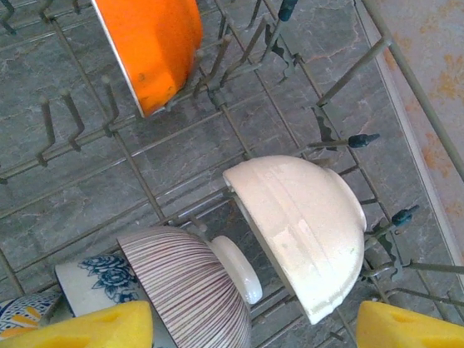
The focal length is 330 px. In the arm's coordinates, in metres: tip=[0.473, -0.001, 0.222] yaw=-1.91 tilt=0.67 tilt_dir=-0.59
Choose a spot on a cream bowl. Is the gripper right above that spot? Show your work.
Cream bowl: at (305, 231)
Spot straight below the gripper: (226, 290)
Offset right in the image ~ 0.041 m
Offset up in the image ~ 0.029 m
Image right, in the arm's axes = (cos(yaw), sin(yaw)) = (cos(-1.91), sin(-1.91)) = (-0.333, -0.943)
Image up, in the arm's axes = (-sin(yaw), cos(yaw)) = (0.943, -0.333)
Move = offset right * image right + offset up * image up = 0.041 * (-0.333, -0.943) + 0.029 * (0.943, -0.333) = (0.014, -0.048) m
Goal = tip + move = (0.473, -0.001) + (0.014, -0.048) = (0.487, -0.049) m
Length of the move = sqrt(0.014**2 + (-0.048)**2) = 0.050 m
Lined up (within 0.02 m)? 0.050 >= 0.02, so no
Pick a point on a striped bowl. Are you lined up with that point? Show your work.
Striped bowl: at (194, 289)
Spot straight below the gripper: (226, 290)
Offset right in the image ~ -0.016 m
Offset up in the image ~ 0.001 m
Image right, in the arm's axes = (cos(yaw), sin(yaw)) = (cos(-1.91), sin(-1.91)) = (-0.333, -0.943)
Image up, in the arm's axes = (-sin(yaw), cos(yaw)) = (0.943, -0.333)
Move = offset right * image right + offset up * image up = -0.016 * (-0.333, -0.943) + 0.001 * (0.943, -0.333) = (0.006, 0.015) m
Goal = tip + move = (0.473, -0.001) + (0.006, 0.015) = (0.479, 0.014) m
Length of the move = sqrt(0.006**2 + 0.015**2) = 0.016 m
Lined up (within 0.02 m)? 0.016 < 0.02, so yes
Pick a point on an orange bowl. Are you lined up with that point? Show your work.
Orange bowl: at (152, 40)
Spot straight below the gripper: (226, 290)
Offset right in the image ~ -0.043 m
Offset up in the image ~ 0.132 m
Image right, in the arm's axes = (cos(yaw), sin(yaw)) = (cos(-1.91), sin(-1.91)) = (-0.333, -0.943)
Image up, in the arm's axes = (-sin(yaw), cos(yaw)) = (0.943, -0.333)
Move = offset right * image right + offset up * image up = -0.043 * (-0.333, -0.943) + 0.132 * (0.943, -0.333) = (0.139, -0.003) m
Goal = tip + move = (0.473, -0.001) + (0.139, -0.003) = (0.612, -0.004) m
Length of the move = sqrt(0.139**2 + (-0.003)**2) = 0.139 m
Lined up (within 0.02 m)? 0.139 >= 0.02, so no
